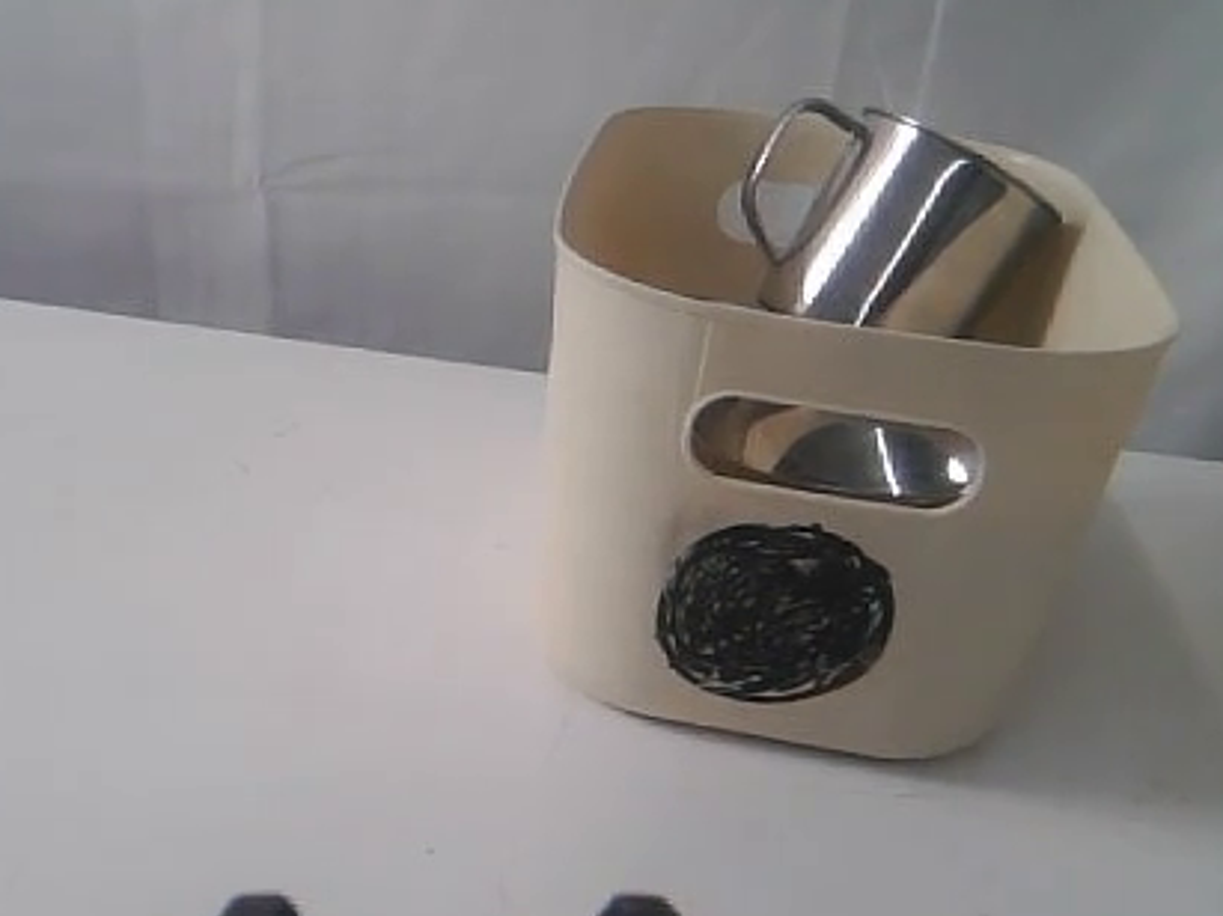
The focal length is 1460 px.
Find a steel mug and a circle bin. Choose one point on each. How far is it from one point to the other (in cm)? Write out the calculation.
Steel mug: at (906, 242), depth ~ 52.1 cm
Circle bin: at (721, 599), depth ~ 43.3 cm
Difference in the image plane ~ 15.1 cm
Depth difference = 52.1 - 43.3 = 8.8 cm
Total distance = sqrt(difference in the image plane**2 + depth difference**2) = sqrt(15.1**2 + 8.8**2) = 17.5 cm
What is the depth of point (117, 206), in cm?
77.2
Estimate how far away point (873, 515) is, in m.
0.41
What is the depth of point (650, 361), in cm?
39.7
